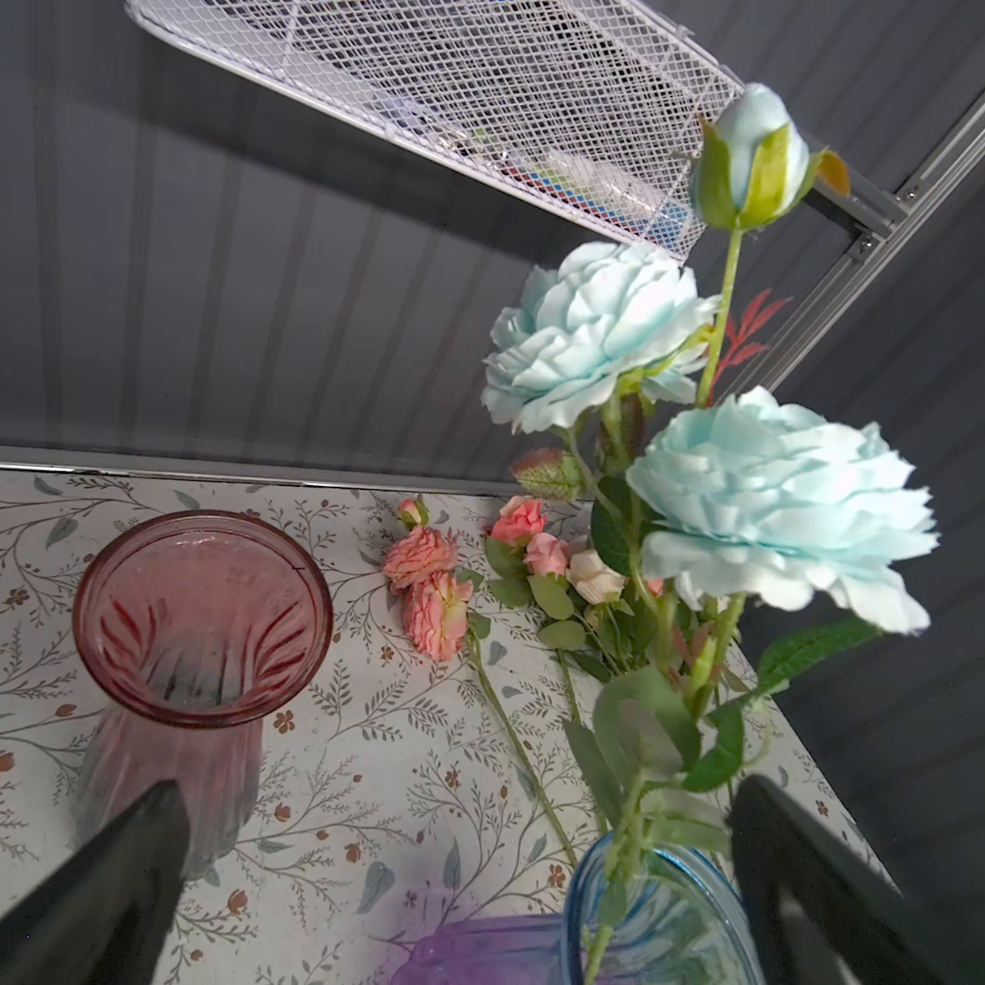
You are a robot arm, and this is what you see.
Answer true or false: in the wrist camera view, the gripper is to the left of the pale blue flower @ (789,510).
True.
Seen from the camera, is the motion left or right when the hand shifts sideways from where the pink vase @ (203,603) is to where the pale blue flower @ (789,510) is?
Right.
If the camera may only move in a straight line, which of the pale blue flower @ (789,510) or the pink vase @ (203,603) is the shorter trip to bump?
The pale blue flower.
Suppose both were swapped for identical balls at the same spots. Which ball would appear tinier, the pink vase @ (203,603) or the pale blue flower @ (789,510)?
The pink vase.
